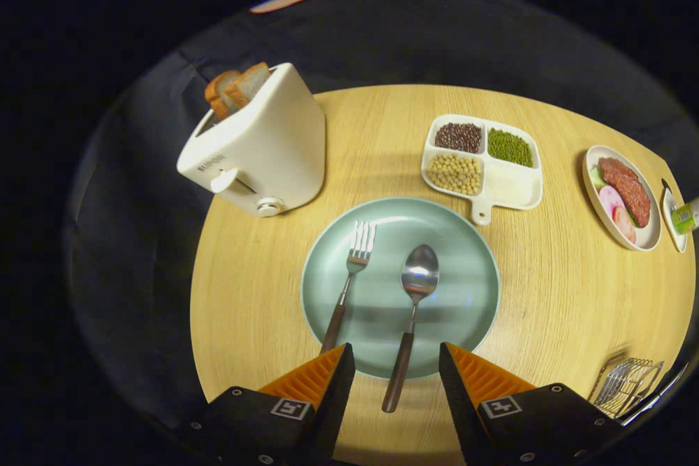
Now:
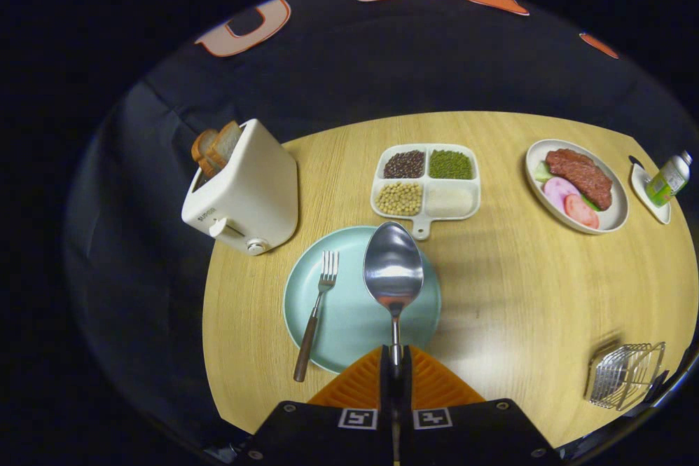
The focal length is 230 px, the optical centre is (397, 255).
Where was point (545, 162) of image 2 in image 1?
[598, 167]
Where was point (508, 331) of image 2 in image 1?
[546, 335]
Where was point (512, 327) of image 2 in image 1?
[550, 331]
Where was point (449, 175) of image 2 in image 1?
[510, 158]
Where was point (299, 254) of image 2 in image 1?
[325, 222]
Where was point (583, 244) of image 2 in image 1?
[620, 256]
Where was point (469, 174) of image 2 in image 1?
[530, 162]
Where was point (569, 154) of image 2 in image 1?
[619, 165]
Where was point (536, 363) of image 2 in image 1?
[562, 368]
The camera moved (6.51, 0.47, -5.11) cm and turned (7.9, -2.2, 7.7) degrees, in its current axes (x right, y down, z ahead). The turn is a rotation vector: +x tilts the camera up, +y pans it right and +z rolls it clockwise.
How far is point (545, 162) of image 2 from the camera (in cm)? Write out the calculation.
Match in image 1: (598, 167)
Lens distortion: too large to triangulate
Depth ≈ 30.1 cm
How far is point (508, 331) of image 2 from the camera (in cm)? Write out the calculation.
Match in image 1: (546, 335)
Lens distortion: too large to triangulate
Depth ≈ 24.6 cm
